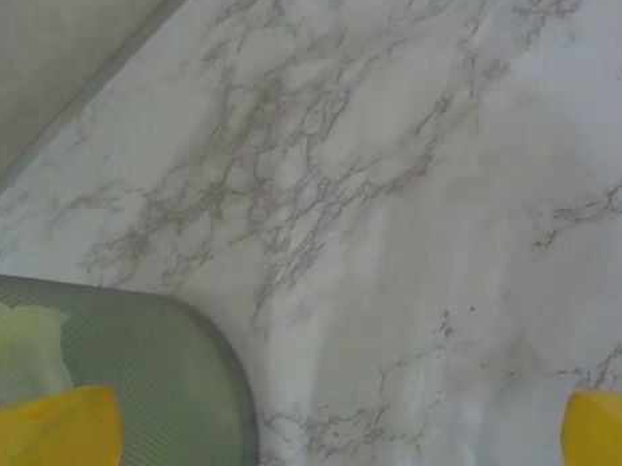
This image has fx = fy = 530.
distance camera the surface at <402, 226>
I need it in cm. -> about 33 cm
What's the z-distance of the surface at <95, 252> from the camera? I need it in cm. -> about 46 cm
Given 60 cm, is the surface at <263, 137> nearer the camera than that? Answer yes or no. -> yes
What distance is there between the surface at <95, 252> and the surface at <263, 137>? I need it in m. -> about 0.19 m
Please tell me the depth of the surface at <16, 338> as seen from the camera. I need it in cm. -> about 22 cm
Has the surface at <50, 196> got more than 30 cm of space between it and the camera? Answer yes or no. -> yes
